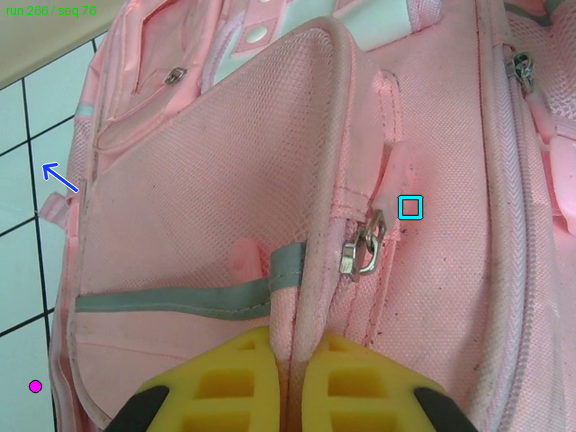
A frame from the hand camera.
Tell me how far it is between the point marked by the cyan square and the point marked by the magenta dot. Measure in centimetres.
33.9 centimeters
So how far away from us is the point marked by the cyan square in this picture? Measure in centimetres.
10.3 centimeters
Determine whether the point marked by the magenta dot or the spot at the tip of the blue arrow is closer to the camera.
the point marked by the magenta dot
